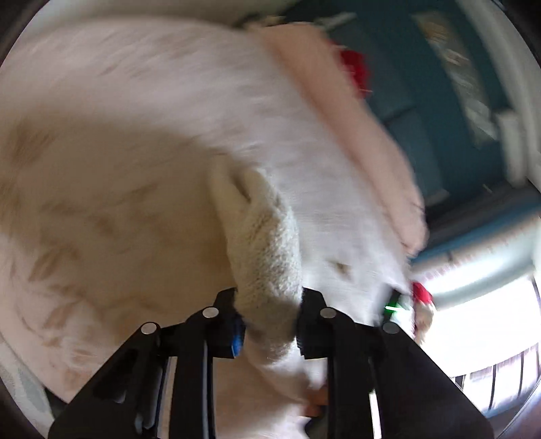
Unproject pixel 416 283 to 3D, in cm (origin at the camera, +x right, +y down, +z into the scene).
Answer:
(152.7, 66.0, 171.3)

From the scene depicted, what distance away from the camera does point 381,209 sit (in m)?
1.071

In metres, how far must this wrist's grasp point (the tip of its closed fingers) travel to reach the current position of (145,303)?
0.111

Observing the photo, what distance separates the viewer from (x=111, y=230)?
140 mm

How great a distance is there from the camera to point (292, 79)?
70.4 cm

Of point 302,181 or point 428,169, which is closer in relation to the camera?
point 302,181

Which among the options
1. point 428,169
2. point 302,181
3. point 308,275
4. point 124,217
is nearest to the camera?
point 124,217

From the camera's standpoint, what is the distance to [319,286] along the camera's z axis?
320mm

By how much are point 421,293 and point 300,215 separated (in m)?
2.117

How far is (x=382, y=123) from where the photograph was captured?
1472mm

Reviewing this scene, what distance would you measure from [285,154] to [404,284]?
1135 mm

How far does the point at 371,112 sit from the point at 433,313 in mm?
1971

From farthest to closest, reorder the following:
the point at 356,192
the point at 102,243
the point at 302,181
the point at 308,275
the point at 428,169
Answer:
1. the point at 428,169
2. the point at 356,192
3. the point at 302,181
4. the point at 308,275
5. the point at 102,243

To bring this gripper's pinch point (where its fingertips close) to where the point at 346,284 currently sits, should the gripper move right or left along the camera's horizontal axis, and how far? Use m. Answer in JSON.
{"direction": "right", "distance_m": 0.158}

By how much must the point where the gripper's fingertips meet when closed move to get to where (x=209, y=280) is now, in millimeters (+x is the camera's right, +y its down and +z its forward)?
(-61, 26, 69)

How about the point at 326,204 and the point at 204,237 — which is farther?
the point at 326,204

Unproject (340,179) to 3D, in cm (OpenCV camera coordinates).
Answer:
(23.1, -13.3, 64.4)

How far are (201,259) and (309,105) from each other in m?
0.746

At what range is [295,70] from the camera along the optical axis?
0.709 meters

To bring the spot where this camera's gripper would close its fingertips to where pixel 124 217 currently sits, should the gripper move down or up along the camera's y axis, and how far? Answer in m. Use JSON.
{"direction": "up", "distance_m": 0.037}

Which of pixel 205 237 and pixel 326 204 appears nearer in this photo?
pixel 205 237

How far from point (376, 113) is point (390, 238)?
1.096 metres

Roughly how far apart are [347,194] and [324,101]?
449 millimetres

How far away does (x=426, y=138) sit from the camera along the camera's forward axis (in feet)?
4.602

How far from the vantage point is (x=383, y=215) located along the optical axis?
106.2 cm

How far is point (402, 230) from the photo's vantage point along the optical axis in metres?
1.268

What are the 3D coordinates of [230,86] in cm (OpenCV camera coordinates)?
(-7.9, -26.8, 35.1)
